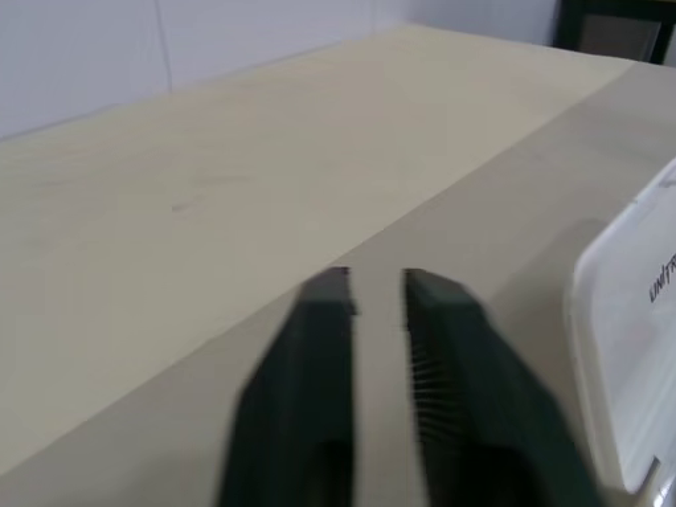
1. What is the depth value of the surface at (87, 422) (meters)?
The surface at (87, 422) sits about 0.233 meters away.
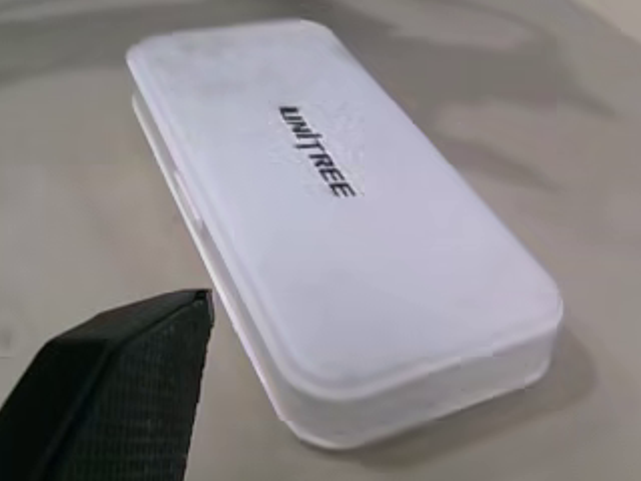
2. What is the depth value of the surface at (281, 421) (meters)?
The surface at (281, 421) sits about 0.217 meters away.
